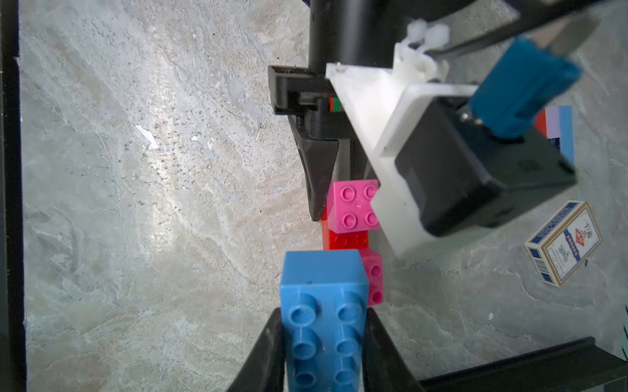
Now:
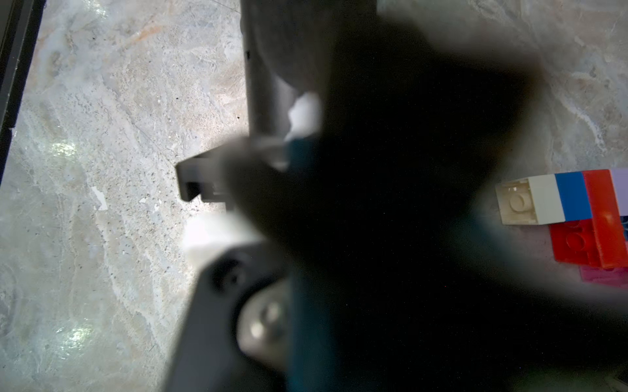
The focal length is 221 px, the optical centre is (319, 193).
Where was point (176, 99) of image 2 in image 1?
[212, 35]
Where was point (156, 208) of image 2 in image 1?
[209, 145]
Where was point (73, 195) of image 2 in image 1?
[116, 134]
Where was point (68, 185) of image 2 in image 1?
[108, 124]
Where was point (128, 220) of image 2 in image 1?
[183, 158]
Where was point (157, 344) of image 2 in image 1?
[230, 260]
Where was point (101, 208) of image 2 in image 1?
[151, 146]
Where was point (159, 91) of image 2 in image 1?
[192, 25]
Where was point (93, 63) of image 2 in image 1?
out of view
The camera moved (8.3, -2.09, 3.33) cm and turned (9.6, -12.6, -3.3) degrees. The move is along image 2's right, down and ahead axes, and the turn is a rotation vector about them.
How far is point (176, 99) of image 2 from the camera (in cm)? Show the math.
Match in image 1: (212, 35)
Lens distortion: small, but non-square pixels can throw off triangulation
Depth ≈ 18.8 cm
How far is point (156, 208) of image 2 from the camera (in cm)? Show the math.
Match in image 1: (209, 145)
Lens distortion: small
Corrected for the turn = (209, 145) rotated by (-9.6, 12.6, 3.3) degrees = (268, 181)
Disparity in x = 268 - 156 = 112 px
Pixels from centre = 268 - 319 = -51 px
Depth = (focal length × move right - pixels from centre × move ahead) / disparity = (221 × 8.3 - (-51) × 3.33) / 112 = (1834.3 - (-169.83)) / 112 = 2004.13 / 112 = 17.9 cm
